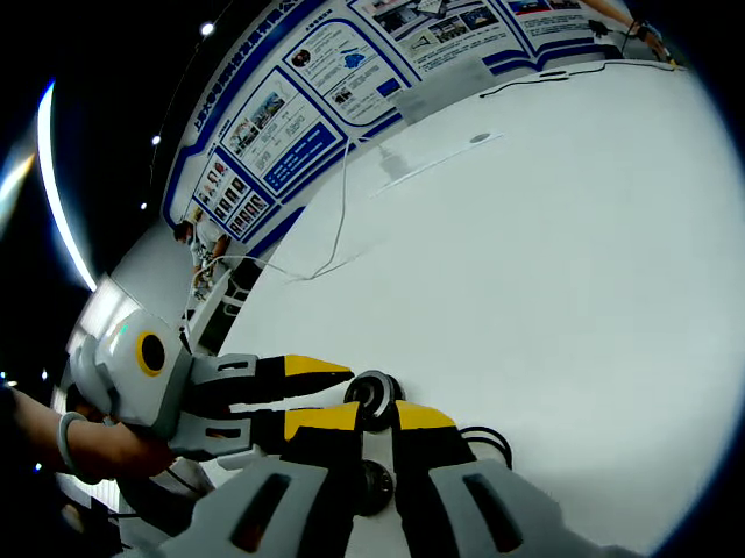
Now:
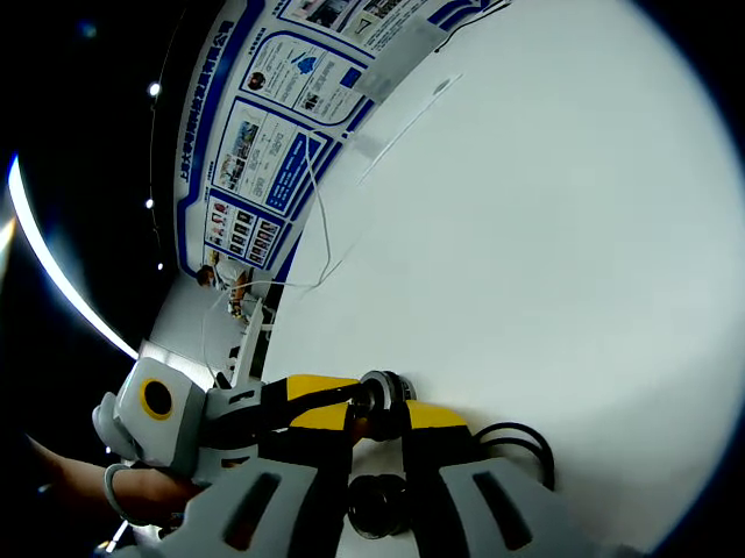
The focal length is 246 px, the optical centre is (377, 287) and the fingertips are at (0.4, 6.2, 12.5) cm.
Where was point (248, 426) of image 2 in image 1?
[236, 396]
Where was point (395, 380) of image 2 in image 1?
[393, 382]
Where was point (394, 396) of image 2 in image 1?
[392, 396]
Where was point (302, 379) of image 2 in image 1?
[298, 359]
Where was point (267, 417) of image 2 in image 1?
[257, 391]
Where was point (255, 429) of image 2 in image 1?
[242, 400]
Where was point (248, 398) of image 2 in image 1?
[240, 368]
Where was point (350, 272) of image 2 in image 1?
[351, 275]
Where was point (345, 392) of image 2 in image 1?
[338, 378]
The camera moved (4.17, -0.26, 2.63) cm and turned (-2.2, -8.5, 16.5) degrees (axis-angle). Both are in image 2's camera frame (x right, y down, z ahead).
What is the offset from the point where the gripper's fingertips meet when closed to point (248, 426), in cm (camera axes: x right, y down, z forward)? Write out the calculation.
In image 1: (236, 396)
Lens distortion: too large to triangulate
Estimated depth ≈ 13.2 cm
Right of the camera ≈ -8.8 cm
Down from the camera ≈ 9.5 cm
From the fingertips = (right, down, depth) − fingertips = (-8.8, 9.5, 13.2) − (0.4, 6.2, 12.5) = (-9.2, 3.3, 0.7) cm
Between the fingers? no
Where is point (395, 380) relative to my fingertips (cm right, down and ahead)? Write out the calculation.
In image 1: (393, 382)
Lens distortion: small
Without the rotation = (393, 382) rotated by (2.2, 8.5, -16.5) degrees = (455, 360)
Parallax in x = 455 − 395 = 60 px
Pixels from centre = 455 − 377 = 78 px
Depth = (focal length × move right − pixels from centre × move ahead) / parallax = (246 × 4.17 − 78 × 2.63) / 60 = (1025.82 − 205.14) / 60 = 820.68 / 60 = 13.7 cm
Right of the camera ≈ 1.1 cm
Down from the camera ≈ 5.5 cm
From the fingertips = (right, down, depth) − fingertips = (1.1, 5.5, 13.7) − (0.4, 6.2, 12.5) = (0.7, -0.7, 1.2) cm
Between the fingers? maybe
